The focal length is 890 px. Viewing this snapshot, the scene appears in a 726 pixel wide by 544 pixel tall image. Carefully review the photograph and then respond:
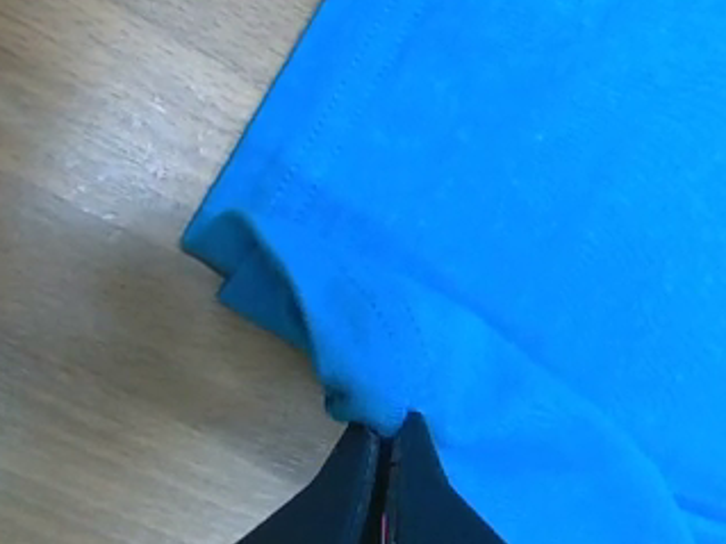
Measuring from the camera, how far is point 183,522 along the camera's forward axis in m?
0.206

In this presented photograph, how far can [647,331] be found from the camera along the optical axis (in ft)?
0.782

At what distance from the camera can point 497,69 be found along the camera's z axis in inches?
8.82

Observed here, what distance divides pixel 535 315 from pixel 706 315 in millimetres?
54

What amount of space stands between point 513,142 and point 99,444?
12.3cm

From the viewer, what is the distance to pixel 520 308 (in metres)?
0.228

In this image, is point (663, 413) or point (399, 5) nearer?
point (399, 5)

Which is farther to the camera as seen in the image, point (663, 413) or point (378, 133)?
point (663, 413)

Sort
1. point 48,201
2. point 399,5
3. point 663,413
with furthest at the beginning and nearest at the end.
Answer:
point 663,413, point 399,5, point 48,201

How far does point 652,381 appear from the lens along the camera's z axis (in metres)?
0.239

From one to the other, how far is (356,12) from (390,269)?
6.1 cm

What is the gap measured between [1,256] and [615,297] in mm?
150

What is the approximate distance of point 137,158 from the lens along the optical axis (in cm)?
20.1

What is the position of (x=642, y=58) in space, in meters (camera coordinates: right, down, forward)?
(0.075, -0.057, 0.235)

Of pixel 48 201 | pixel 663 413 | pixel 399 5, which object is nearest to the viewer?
pixel 48 201

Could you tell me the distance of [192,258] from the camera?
20.5cm

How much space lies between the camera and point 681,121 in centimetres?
24.0

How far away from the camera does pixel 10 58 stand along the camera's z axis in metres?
0.194

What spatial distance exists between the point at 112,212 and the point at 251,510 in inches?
2.97

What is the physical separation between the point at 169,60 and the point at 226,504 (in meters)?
0.102

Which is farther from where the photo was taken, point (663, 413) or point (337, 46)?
point (663, 413)

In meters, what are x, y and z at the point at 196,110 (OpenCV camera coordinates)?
(-0.037, -0.036, 0.204)

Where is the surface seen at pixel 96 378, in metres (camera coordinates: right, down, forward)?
(-0.058, 0.024, 0.200)
